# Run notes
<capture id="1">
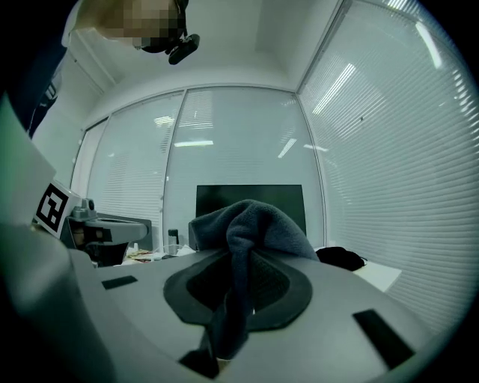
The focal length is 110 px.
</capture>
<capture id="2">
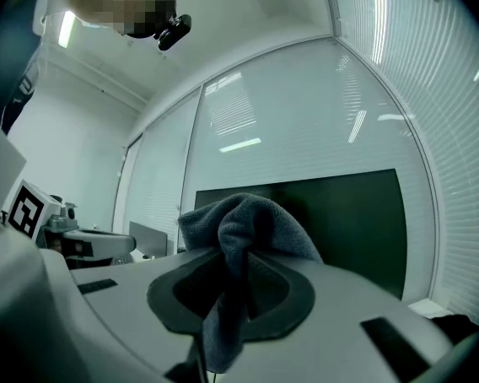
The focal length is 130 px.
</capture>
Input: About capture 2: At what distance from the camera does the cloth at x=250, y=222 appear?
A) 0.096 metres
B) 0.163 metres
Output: A
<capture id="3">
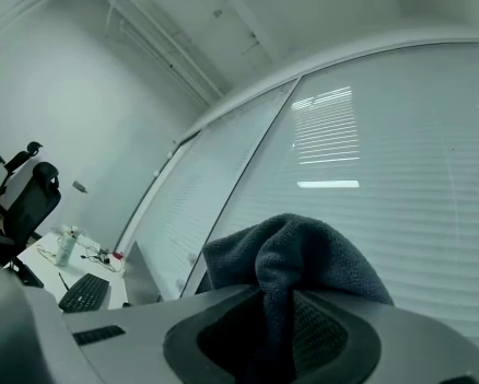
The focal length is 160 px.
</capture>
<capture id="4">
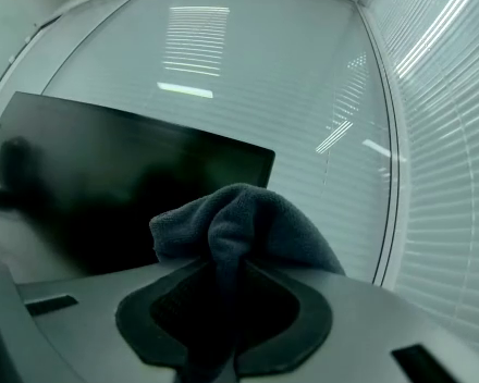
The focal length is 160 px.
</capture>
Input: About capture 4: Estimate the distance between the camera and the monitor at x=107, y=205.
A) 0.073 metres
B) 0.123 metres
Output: B
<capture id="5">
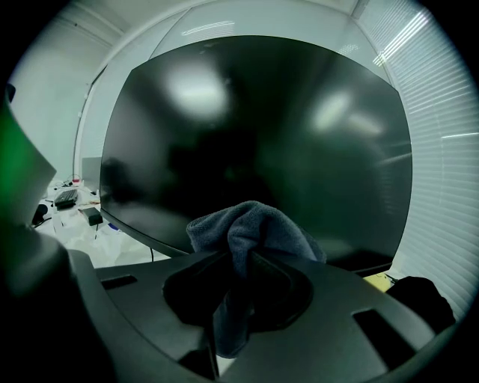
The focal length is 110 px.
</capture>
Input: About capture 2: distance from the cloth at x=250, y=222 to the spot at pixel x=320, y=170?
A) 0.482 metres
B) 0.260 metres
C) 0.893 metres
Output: A
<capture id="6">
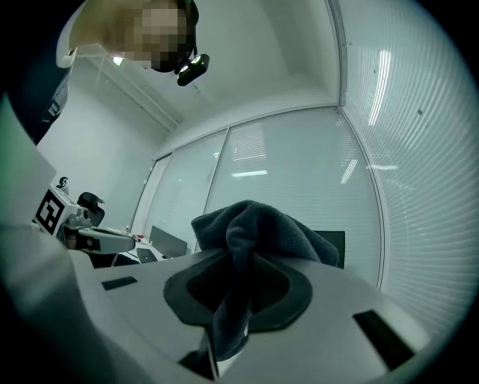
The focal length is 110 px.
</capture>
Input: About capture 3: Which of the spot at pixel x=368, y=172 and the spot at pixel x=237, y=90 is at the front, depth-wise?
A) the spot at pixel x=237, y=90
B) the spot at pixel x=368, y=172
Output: B
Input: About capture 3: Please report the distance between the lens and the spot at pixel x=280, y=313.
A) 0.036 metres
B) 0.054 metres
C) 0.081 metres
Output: C
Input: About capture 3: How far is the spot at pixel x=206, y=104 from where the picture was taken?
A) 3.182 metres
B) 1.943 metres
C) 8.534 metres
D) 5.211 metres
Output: A
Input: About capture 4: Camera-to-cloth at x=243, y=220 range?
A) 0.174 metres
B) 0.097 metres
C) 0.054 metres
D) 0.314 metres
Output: B
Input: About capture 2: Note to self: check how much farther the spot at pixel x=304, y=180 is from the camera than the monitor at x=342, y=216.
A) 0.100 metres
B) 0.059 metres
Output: B
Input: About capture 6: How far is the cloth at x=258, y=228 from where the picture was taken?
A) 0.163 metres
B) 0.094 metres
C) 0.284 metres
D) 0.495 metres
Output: B
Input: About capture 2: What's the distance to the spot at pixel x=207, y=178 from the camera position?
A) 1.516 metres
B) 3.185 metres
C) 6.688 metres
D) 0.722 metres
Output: D
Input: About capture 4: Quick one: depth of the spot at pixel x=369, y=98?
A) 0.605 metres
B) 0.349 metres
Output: B
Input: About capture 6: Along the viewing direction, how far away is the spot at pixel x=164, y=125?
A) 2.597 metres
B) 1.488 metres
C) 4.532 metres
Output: A
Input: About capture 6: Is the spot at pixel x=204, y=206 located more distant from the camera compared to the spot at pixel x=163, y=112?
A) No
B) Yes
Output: A
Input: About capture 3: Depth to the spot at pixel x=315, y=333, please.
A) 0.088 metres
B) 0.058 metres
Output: B
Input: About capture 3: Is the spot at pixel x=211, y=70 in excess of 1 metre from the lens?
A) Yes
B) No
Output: A
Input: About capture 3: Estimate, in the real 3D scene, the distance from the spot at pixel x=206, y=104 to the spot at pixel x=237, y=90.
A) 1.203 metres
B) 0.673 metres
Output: A
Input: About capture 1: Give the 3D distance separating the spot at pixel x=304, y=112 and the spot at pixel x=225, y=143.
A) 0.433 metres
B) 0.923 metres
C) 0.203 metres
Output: B
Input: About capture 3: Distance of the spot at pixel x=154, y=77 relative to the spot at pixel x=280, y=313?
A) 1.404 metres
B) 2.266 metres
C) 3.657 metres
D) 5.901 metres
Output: C
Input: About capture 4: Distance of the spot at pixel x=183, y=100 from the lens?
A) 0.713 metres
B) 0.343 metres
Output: B
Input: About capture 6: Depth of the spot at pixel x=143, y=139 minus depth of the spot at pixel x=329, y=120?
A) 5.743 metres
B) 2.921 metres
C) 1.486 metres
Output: C
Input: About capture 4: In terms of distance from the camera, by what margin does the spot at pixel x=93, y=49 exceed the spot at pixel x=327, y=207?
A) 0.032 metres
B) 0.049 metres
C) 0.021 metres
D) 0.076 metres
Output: D
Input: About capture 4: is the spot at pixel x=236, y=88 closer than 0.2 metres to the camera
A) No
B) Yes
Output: A
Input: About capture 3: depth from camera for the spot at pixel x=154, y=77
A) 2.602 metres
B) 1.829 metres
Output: A
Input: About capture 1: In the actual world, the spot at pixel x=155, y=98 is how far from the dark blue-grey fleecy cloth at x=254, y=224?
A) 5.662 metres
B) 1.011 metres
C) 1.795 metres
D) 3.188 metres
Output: C
